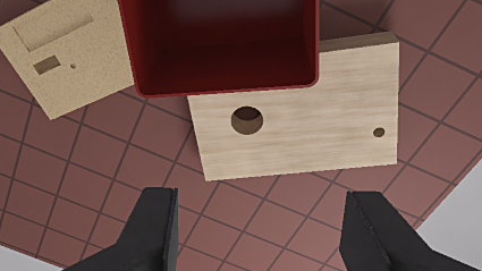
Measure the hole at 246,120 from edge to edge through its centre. About 3 cm.
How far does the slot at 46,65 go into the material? About 1 cm.
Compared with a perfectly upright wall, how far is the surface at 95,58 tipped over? About 90 deg.
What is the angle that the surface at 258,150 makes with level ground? About 0 deg.
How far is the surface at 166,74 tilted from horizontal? About 90 deg.
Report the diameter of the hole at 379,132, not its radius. About 1 cm.
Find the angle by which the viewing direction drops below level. About 60 deg.
